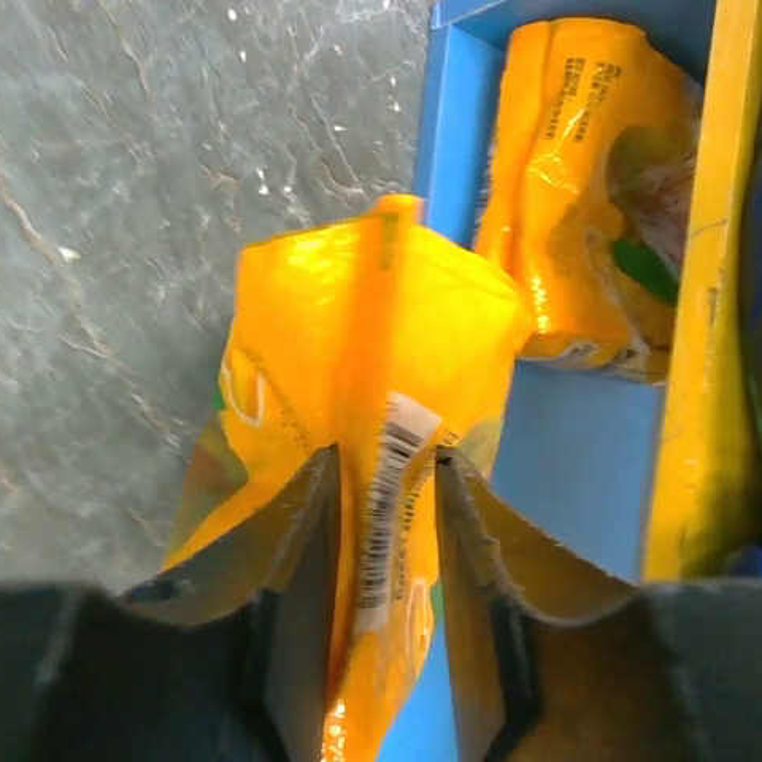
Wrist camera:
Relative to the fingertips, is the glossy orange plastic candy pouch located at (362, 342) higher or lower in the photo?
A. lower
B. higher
B.

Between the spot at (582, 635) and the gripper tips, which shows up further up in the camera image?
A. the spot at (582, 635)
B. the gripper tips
B.

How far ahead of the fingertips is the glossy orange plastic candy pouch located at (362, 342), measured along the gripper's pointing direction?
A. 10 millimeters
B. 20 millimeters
B.

